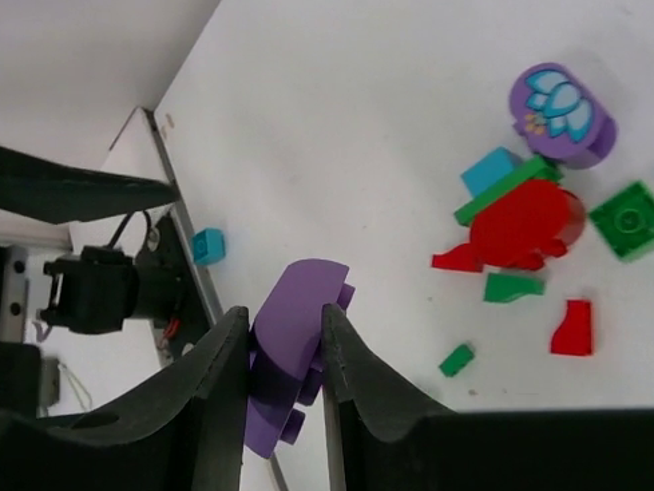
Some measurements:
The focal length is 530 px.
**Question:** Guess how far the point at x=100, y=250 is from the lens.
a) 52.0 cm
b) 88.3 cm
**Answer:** a

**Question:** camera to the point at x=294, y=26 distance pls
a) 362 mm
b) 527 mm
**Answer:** b

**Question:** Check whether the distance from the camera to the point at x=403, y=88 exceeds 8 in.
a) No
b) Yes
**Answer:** b

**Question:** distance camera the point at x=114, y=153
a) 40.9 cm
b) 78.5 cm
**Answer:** b

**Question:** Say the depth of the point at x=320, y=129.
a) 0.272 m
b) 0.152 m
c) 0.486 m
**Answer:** c

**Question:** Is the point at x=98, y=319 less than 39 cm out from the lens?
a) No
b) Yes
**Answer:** a

